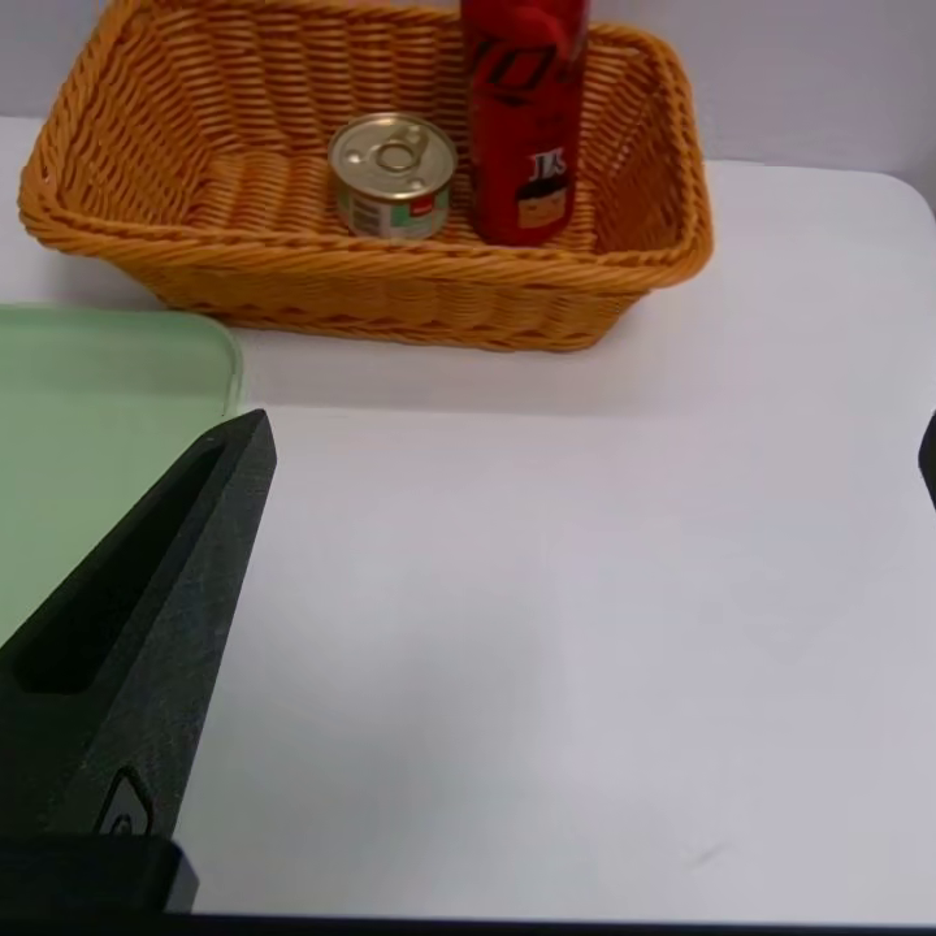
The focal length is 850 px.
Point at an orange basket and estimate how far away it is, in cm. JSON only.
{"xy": [177, 173], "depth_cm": 45.1}
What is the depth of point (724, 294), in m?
0.480
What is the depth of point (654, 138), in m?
0.432
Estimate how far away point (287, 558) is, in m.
0.362
